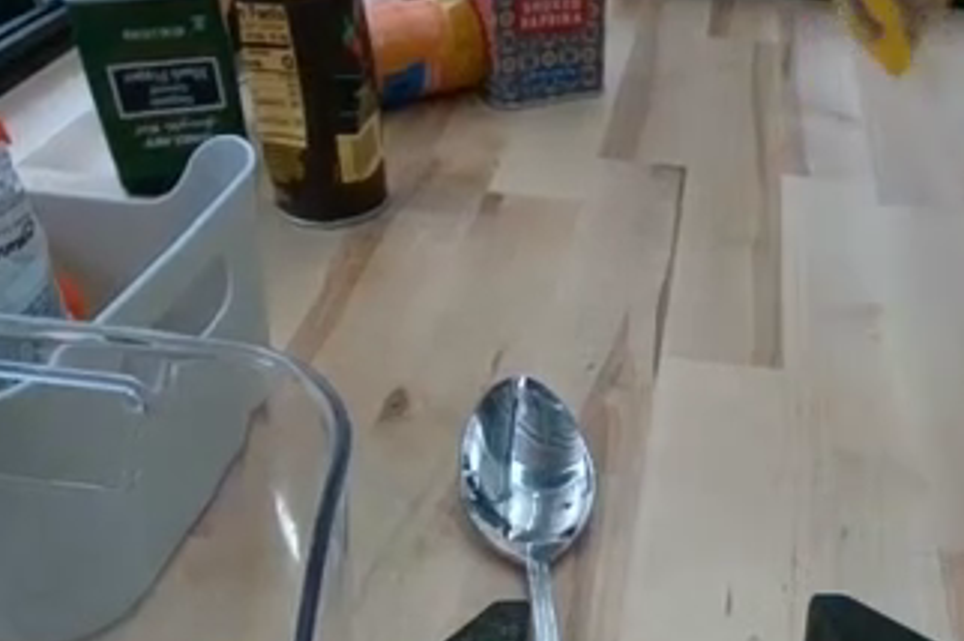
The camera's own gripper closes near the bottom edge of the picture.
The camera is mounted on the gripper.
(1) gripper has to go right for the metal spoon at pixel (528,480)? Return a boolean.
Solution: False
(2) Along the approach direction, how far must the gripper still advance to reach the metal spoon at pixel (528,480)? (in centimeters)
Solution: 15.8 cm.
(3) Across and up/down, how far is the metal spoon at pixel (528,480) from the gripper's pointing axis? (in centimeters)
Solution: 2.6 cm to the left; 4.1 cm down.
